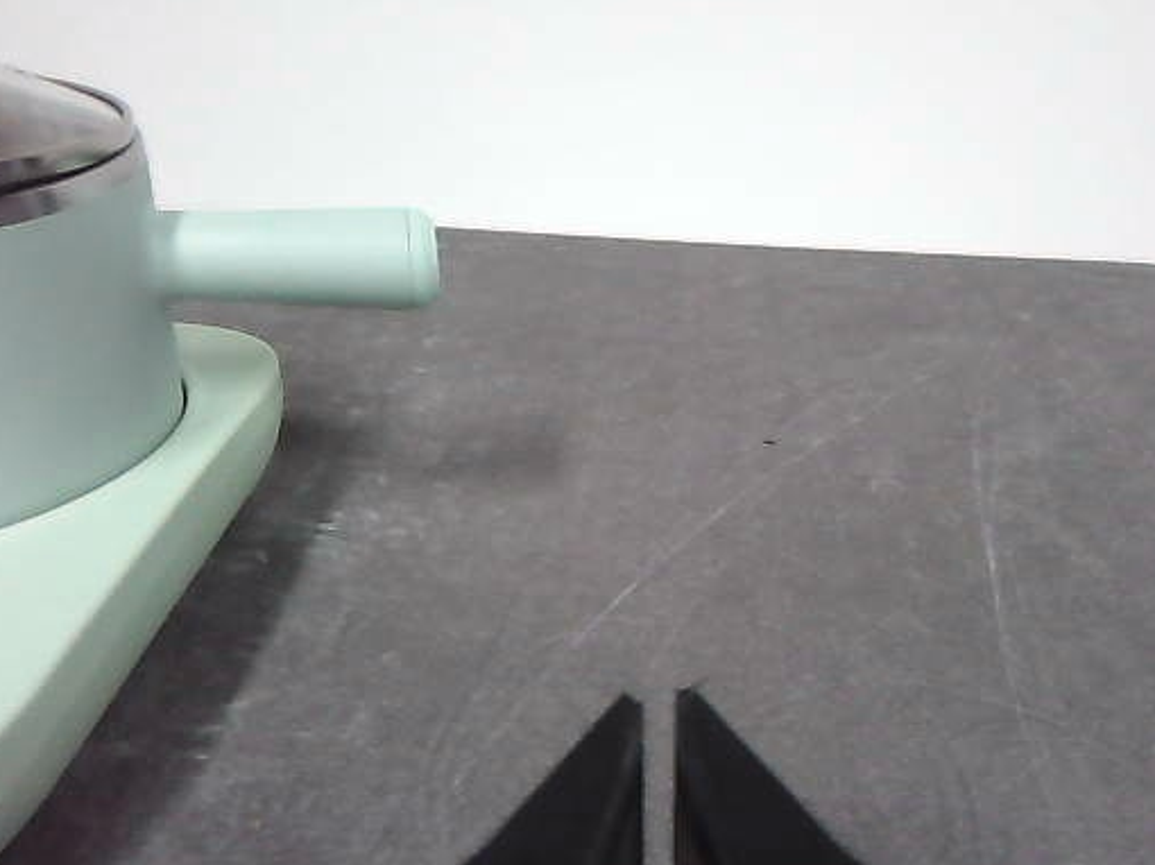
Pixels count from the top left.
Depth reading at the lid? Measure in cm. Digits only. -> 25.3
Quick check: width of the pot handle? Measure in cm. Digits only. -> 2.7
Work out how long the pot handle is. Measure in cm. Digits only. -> 8.0
